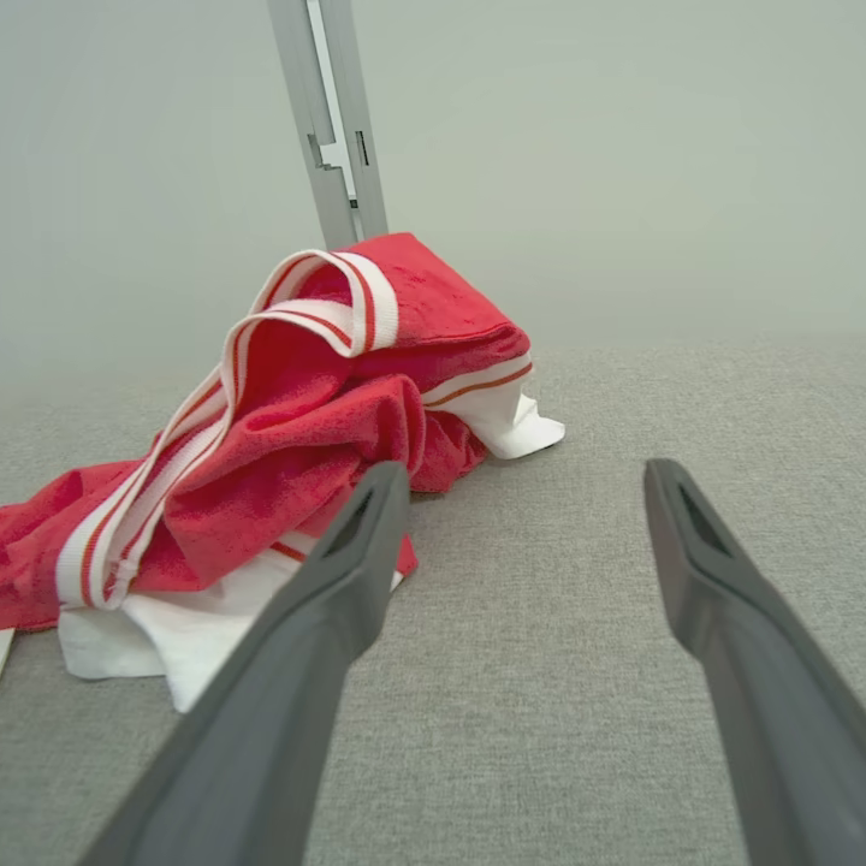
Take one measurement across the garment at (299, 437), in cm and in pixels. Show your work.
Real size ≈ 23.7 cm
Opposite edges: (32, 628), (489, 302)
Size in the image = √((489 - 32)² + (628 - 302)²) = 561 px
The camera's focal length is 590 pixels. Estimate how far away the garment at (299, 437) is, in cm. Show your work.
Distance = focal length × real size / size in the image = 590 × 23.7 / 561 = 24.9 cm
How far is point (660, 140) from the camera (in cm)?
65.5
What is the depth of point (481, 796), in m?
0.182
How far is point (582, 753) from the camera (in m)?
0.191
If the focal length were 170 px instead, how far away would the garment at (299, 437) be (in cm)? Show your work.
Distance = focal length × real size / size in the image = 170 × 23.7 / 561 = 7.2 cm
